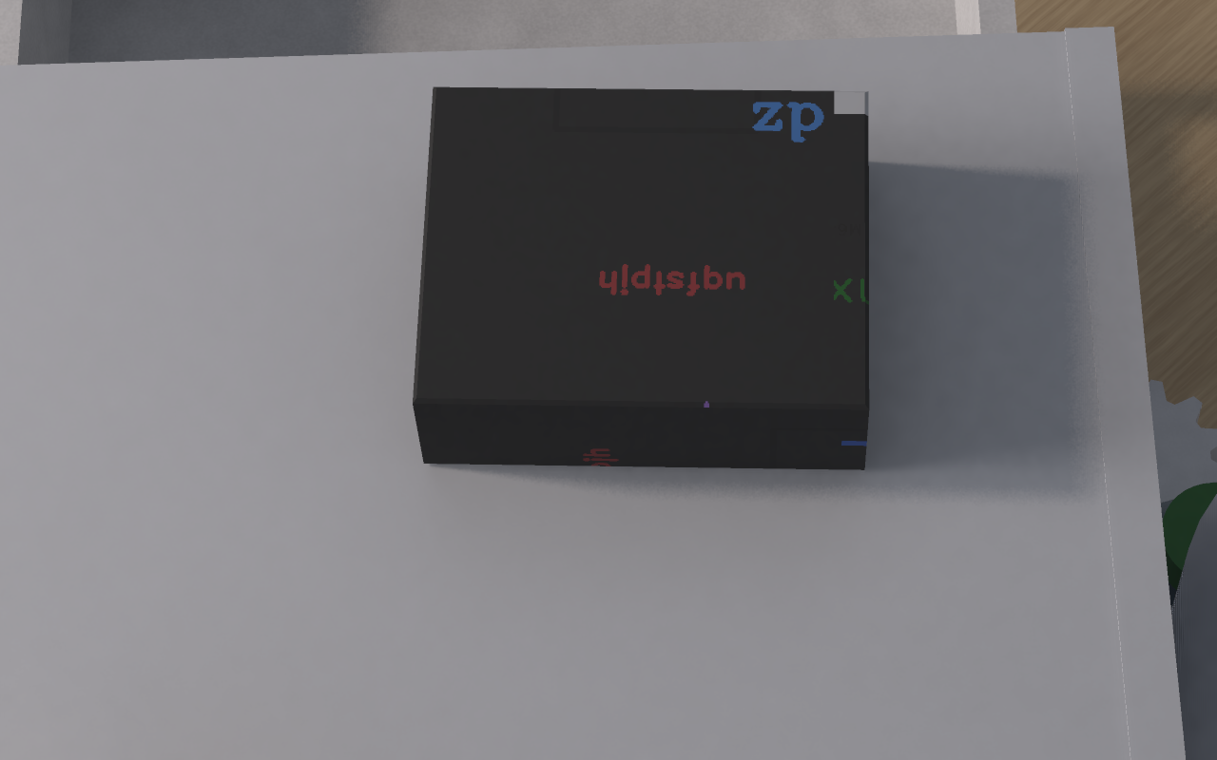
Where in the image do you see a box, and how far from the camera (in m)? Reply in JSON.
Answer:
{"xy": [645, 278], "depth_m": 0.680}

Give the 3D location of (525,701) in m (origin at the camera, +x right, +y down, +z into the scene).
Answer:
(-0.016, 0.062, 0.671)

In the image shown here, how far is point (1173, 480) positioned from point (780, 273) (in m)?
0.382

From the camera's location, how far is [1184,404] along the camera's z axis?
1045 millimetres

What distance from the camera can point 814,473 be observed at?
69.1 cm

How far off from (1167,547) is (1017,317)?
0.789 ft

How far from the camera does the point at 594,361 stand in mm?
672

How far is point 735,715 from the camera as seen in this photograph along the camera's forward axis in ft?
2.192

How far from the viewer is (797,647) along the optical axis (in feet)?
2.212

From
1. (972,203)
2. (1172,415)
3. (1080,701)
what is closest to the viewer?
(1080,701)

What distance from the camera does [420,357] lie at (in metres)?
0.674

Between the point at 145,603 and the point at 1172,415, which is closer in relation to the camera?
the point at 145,603

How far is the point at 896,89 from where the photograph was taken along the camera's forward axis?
73.1 cm

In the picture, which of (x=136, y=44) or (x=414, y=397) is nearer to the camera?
(x=414, y=397)

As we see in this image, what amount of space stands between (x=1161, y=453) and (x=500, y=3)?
299mm

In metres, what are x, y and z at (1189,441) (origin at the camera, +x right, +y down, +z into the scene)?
(0.174, 0.018, 1.040)

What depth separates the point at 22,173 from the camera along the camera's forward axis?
729mm

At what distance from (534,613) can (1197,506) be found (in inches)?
12.14
